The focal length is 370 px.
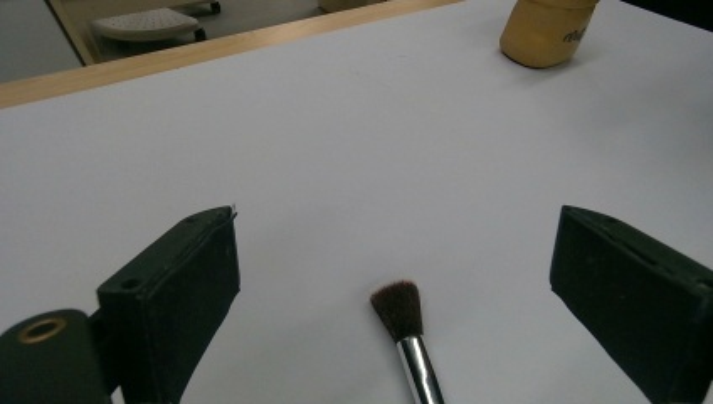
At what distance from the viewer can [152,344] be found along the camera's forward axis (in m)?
0.061

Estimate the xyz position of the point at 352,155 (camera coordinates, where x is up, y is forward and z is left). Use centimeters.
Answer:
(3.6, 28.2, 0.4)

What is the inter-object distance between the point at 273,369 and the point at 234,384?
0.018m

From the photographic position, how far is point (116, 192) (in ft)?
0.817

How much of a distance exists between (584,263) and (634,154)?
0.277 m

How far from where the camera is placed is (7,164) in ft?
0.871

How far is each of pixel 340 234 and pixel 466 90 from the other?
21.1cm

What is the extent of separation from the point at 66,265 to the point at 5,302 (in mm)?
30

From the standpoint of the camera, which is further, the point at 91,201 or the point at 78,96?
the point at 78,96

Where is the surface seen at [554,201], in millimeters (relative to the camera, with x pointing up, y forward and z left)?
(1, 255, -138)

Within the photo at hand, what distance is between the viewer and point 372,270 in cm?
21.4

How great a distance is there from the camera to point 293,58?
386 mm

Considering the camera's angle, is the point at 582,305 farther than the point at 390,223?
No

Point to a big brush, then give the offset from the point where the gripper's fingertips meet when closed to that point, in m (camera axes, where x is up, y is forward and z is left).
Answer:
(407, 337), offset (-0.060, 0.069, -0.016)

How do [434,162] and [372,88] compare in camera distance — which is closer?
[434,162]

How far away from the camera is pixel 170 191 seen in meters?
0.251

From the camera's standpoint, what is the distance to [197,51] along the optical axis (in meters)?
0.430

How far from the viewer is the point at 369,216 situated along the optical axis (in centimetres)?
24.2
